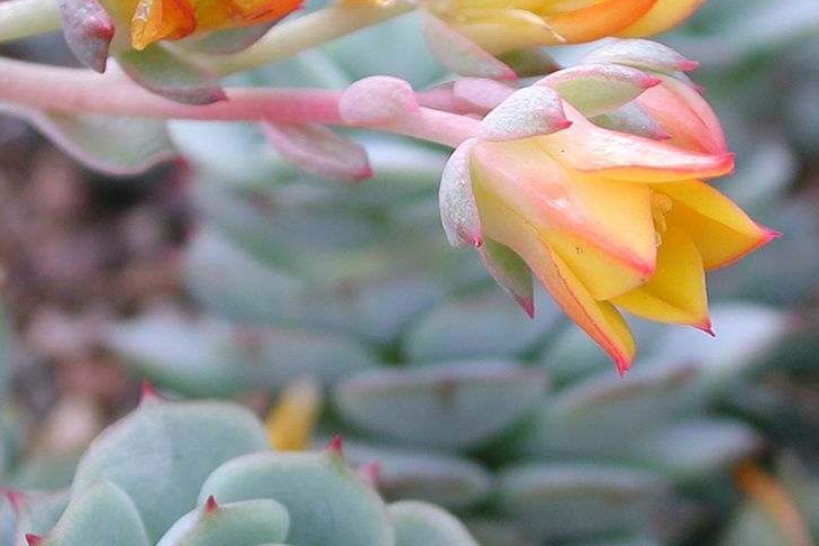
<question>depth from camera for the bell-shaped flower at column 601, row 203
A: 0.16m
B: 0.26m
C: 0.40m</question>
<answer>A</answer>
<question>Find the depth of the yellow petal at column 715, row 223.
A: 0.27m
B: 0.17m</question>
<answer>B</answer>
